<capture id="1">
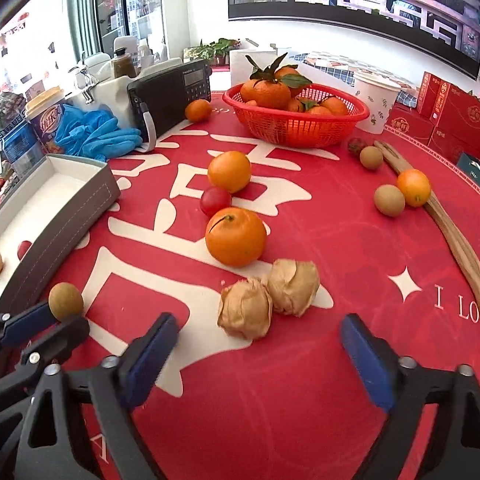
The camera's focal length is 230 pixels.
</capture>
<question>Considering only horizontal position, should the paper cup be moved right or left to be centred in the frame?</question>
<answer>left</answer>
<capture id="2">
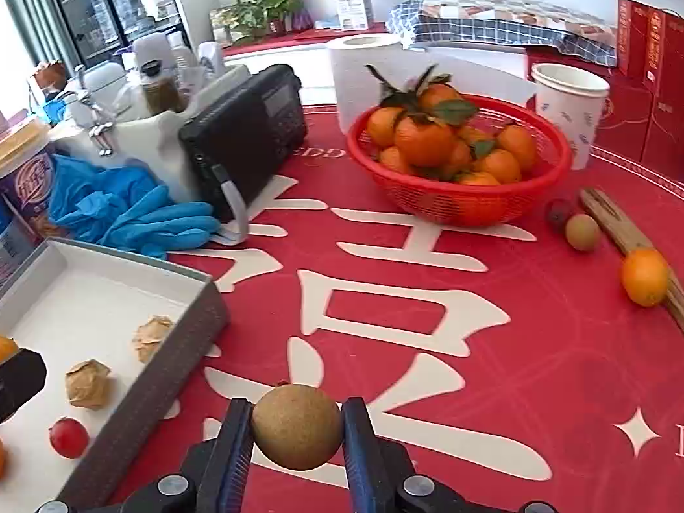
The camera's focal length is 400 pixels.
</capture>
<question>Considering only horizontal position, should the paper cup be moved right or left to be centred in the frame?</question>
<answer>left</answer>
